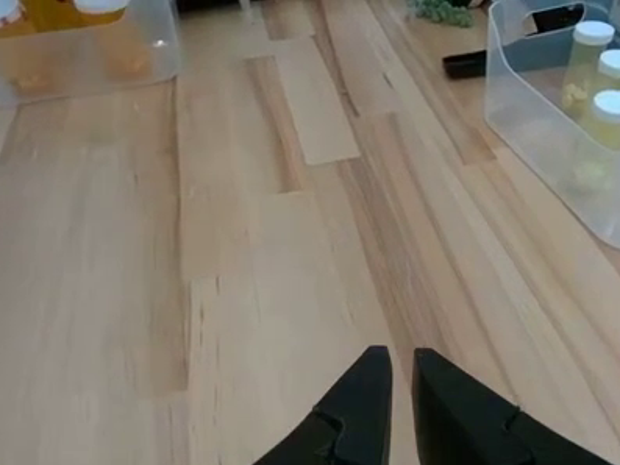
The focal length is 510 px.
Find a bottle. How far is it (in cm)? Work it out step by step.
Location: (121, 41)
Endpoints: (96, 41), (137, 26)
Size in pixels = √((137 - 96)² + (41 - 26)²) = 44 px
Actual size ≈ 3.6 cm
Distance = focal length × actual size / size in pixels = 510 × 3.6 / 44 = 41.7 cm
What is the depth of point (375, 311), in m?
0.291
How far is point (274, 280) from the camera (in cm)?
30.7
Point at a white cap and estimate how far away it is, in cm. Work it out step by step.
Location: (592, 31)
Endpoints: (573, 32), (614, 32)
Size in pixels = 614 - 573 = 41 px
Actual size ≈ 2.8 cm
Distance = focal length × actual size / size in pixels = 510 × 2.8 / 41 = 34.8 cm
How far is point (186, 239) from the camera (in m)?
0.331
